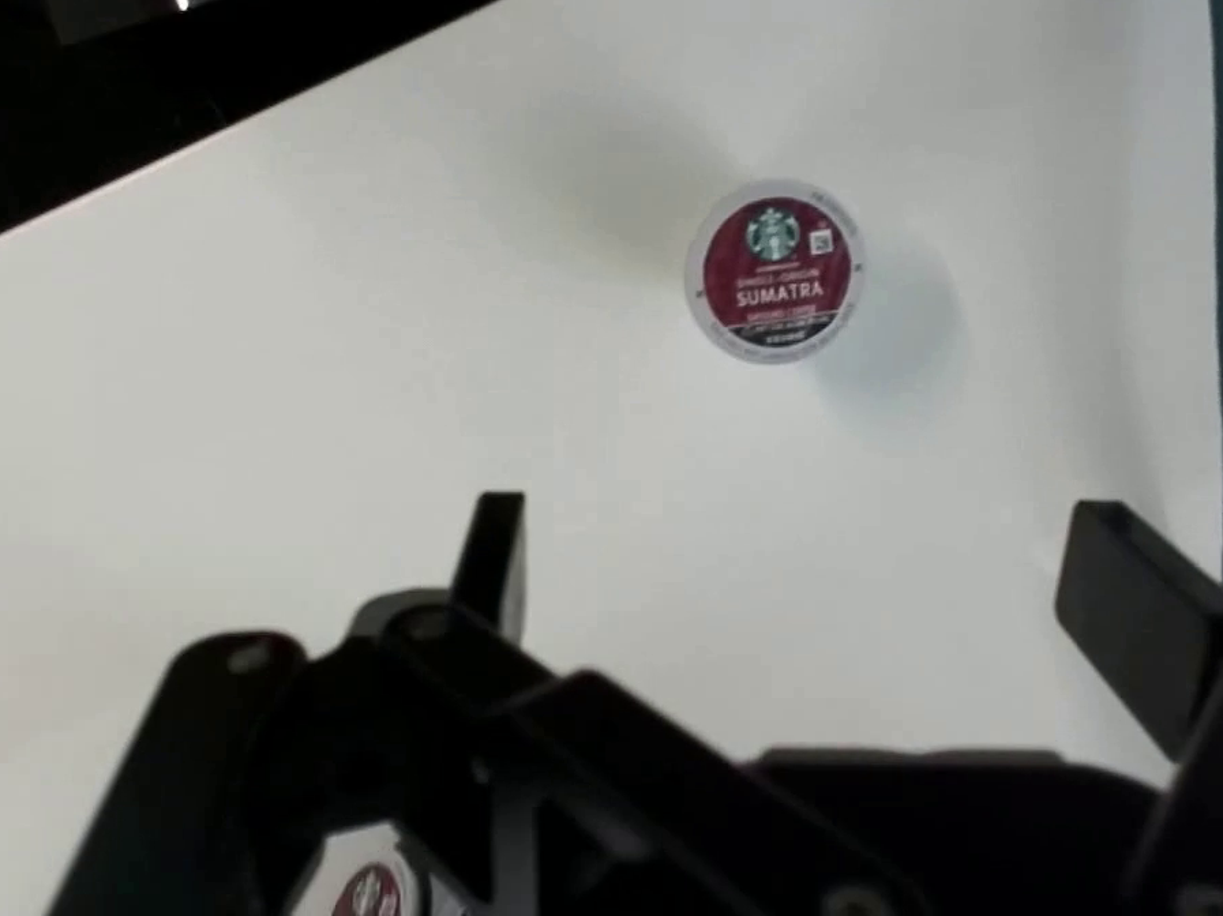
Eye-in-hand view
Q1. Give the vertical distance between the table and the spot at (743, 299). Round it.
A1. approximately 4 centimeters

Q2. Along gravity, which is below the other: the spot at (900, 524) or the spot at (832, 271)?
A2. the spot at (900, 524)

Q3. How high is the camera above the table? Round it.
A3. approximately 33 centimeters

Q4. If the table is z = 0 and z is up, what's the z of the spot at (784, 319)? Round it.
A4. approximately 4 centimeters

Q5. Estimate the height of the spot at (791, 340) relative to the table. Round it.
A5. approximately 4 centimeters

